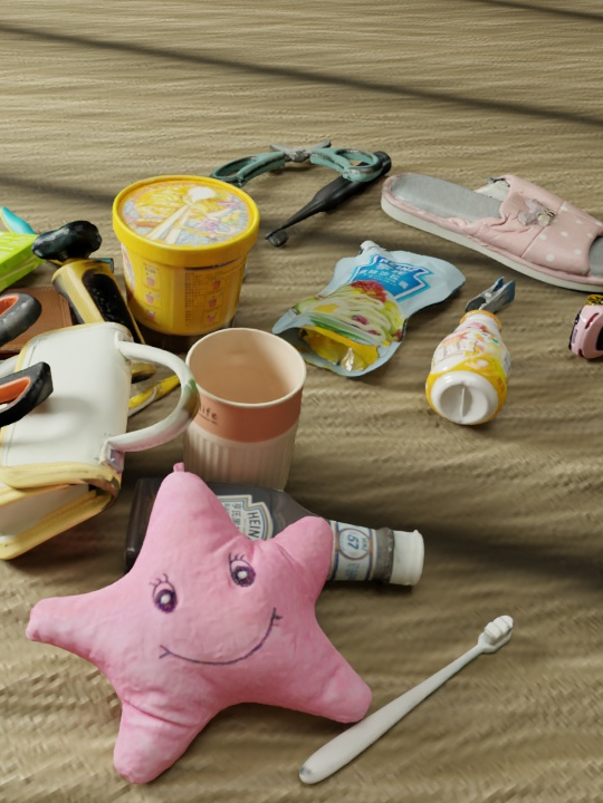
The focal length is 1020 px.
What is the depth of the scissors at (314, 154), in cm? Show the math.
Edge pixels: (217, 168), (391, 161)
Actual size parallel to the image plane ≈ 18.3 cm
Size in the image = √((391 - 217)² + (168 - 161)²) = 174 px
Depth = focal length · actual size / size in the image = 1020 · 18.3 / 174 = 107.3 cm
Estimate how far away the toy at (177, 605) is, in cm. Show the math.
Edge pixels: (25, 633), (332, 544)
Actual size parallel to the image plane ≈ 19.0 cm
Size in the image = √((332 - 25)² + (633 - 544)²) = 320 px
Depth = focal length · actual size / size in the image = 1020 · 19.0 / 320 = 60.6 cm
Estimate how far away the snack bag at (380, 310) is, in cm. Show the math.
Edge pixels: (309, 363), (419, 254)
Actual size parallel to the image plane ≈ 13.8 cm
Size in the image = √((419 - 309)² + (363 - 254)²) = 155 px
Depth = focal length · actual size / size in the image = 1020 · 13.8 / 155 = 90.8 cm
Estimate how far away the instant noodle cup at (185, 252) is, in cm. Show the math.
Edge pixels: (184, 174), (184, 349)
Actual size parallel to the image plane ≈ 14.7 cm
Size in the image = 349 - 174 = 175 px
Depth = focal length · actual size / size in the image = 1020 · 14.7 / 175 = 85.7 cm
